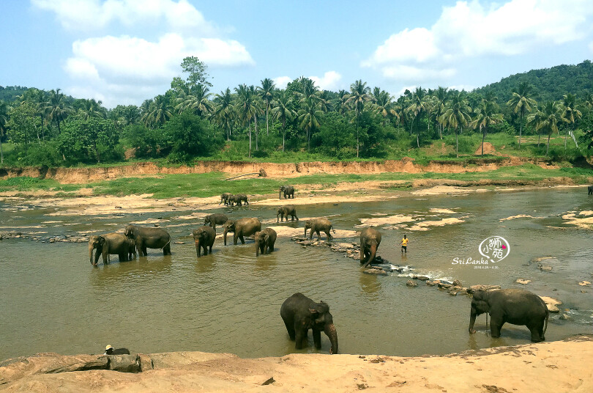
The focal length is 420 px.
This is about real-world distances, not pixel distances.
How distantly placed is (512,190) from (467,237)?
3381 centimetres

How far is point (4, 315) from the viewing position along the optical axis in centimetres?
1443

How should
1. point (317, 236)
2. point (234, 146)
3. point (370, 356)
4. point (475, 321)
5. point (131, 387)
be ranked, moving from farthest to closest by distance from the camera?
point (234, 146), point (317, 236), point (475, 321), point (370, 356), point (131, 387)

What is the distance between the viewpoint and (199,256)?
21.9m

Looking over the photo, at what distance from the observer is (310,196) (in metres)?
48.2

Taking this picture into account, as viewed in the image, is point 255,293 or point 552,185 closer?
point 255,293

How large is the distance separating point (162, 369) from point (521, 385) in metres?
7.09

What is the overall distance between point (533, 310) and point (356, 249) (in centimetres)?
1156

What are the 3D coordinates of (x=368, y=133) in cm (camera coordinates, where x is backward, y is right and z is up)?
(-7562, 1285, 1128)

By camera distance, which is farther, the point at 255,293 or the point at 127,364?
the point at 255,293

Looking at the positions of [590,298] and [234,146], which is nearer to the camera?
[590,298]

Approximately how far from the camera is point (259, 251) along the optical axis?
22.7 meters

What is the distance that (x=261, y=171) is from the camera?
6141 centimetres

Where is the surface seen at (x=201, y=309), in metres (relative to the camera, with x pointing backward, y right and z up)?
(-14.46, -3.23, -3.85)

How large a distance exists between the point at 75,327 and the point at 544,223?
94.7 feet

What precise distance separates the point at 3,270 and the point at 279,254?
1341 cm

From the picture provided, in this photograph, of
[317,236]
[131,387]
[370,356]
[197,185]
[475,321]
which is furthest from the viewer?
[197,185]

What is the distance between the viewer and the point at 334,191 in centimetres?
5141

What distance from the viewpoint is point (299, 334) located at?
11.3 meters

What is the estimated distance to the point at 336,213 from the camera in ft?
119

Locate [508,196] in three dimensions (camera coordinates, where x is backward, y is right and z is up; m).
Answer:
(-47.41, 23.67, -0.04)

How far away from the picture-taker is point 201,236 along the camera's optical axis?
21.8 m

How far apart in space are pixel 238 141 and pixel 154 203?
120ft
